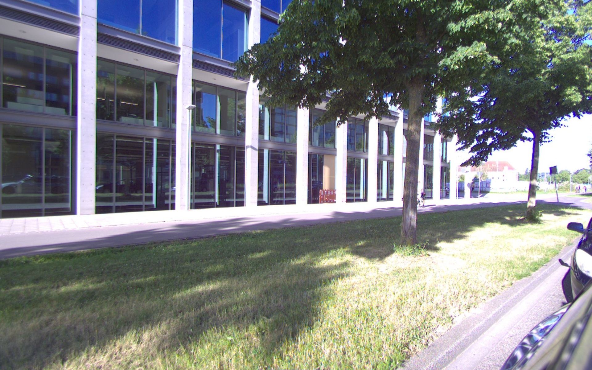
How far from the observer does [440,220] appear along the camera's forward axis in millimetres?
11995

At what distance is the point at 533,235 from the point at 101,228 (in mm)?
12204

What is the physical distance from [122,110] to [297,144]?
15352mm

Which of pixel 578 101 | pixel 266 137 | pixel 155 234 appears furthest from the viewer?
pixel 266 137

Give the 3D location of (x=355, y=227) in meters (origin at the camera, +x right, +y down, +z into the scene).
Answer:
(2.06, 1.42, 9.93)

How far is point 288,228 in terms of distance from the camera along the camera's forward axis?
9.77 meters

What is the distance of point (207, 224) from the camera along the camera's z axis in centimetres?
1014

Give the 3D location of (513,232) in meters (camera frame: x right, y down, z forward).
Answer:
(6.40, 1.42, 8.83)

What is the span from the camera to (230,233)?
878 cm

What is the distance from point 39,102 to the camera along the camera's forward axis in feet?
42.4

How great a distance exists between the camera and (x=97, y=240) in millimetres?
7398

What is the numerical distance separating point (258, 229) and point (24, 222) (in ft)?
23.7

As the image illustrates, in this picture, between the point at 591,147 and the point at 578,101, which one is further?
the point at 591,147

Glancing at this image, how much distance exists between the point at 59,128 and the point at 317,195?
15.7 metres

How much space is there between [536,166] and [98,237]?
16161 mm

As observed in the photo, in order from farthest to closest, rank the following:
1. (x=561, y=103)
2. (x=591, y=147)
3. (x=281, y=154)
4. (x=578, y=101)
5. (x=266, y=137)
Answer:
(x=281, y=154) → (x=591, y=147) → (x=266, y=137) → (x=561, y=103) → (x=578, y=101)

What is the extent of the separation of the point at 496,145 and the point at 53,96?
1898 centimetres

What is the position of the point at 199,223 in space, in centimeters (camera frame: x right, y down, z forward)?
(-308, 135, 1020)

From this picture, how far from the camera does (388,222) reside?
36.4 ft

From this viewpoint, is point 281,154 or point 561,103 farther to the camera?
point 281,154

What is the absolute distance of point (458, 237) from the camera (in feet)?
26.4

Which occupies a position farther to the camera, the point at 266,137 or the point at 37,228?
the point at 266,137

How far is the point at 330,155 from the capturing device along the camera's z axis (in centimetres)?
2323
